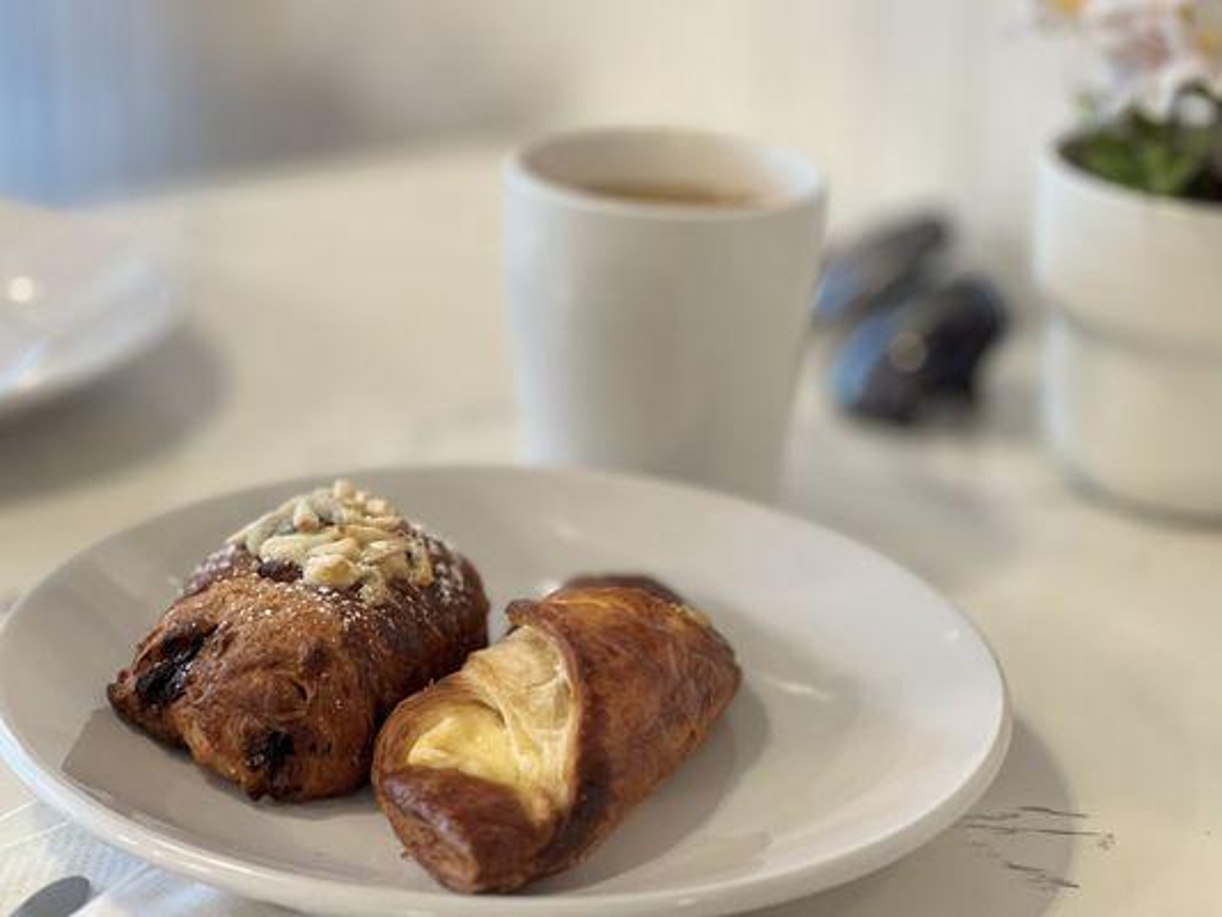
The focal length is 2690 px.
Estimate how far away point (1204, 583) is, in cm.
73.5
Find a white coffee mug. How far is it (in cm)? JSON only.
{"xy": [661, 299], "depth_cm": 71.0}
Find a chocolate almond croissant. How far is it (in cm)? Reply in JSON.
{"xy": [306, 643], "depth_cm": 56.4}
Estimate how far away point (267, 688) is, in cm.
56.0
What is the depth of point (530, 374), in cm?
74.9
